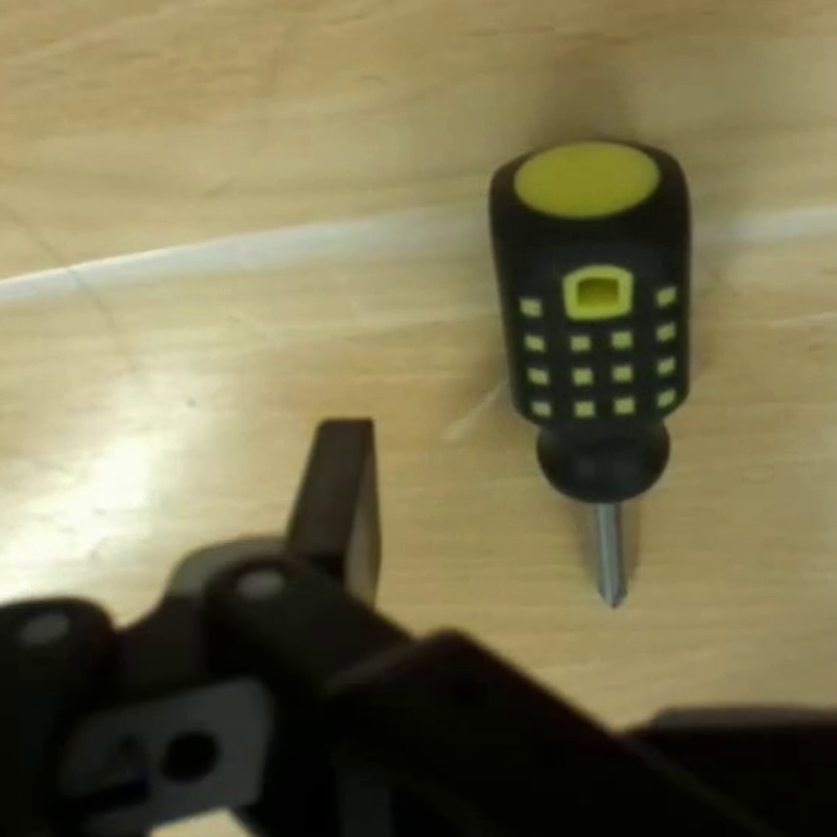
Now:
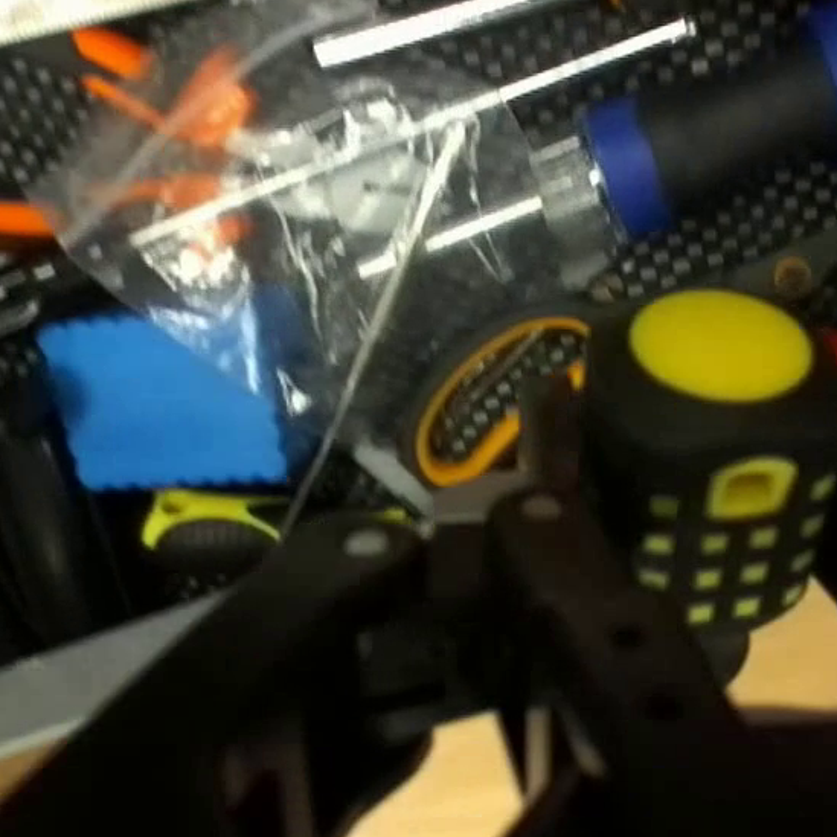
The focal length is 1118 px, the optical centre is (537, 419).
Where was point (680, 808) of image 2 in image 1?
on the gripper
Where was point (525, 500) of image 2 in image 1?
on the gripper
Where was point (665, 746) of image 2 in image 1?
on the gripper
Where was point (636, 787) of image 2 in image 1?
on the gripper
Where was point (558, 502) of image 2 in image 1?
on the gripper
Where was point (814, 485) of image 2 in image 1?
on the gripper
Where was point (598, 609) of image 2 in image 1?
on the gripper
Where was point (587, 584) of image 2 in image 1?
on the gripper
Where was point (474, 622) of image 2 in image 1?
on the gripper
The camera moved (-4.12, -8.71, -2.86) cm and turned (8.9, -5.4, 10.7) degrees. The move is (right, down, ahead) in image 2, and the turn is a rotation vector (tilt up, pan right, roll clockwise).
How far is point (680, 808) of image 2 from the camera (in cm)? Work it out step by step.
Match in image 1: it moves with the camera, so can't triangulate
Depth ~ 7.4 cm
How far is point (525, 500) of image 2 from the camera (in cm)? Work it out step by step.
Match in image 1: it moves with the camera, so can't triangulate
Depth ~ 12.9 cm
